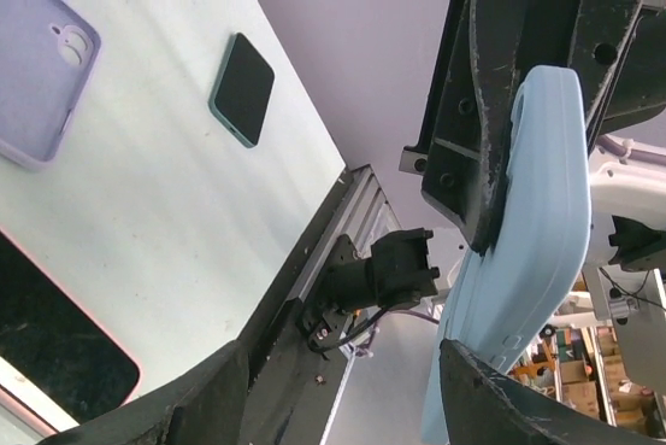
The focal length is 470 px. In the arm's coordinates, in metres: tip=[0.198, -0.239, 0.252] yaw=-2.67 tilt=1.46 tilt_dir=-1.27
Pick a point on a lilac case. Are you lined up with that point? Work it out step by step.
Lilac case: pixel (27, 53)
Going straight down, the gripper lands at: (342, 348)
Gap right in the picture ≈ -0.062 m
Gap up in the picture ≈ 0.259 m
Picture right, in the arm's axes = (cos(yaw), sin(yaw)) = (cos(-2.67), sin(-2.67)) = (-0.891, -0.454)
Picture up, in the arm's axes = (-sin(yaw), cos(yaw)) = (0.454, -0.891)
Move = gap right * picture right + gap up * picture up = -0.062 * (-0.891, -0.454) + 0.259 * (0.454, -0.891) = (0.173, -0.203) m
Goal = tip + move = (0.198, -0.239) + (0.173, -0.203) = (0.371, -0.442) m
Length of the move = sqrt(0.173^2 + (-0.203)^2) = 0.267 m
Lined up (within 0.02 m)? 0.267 >= 0.02, so no
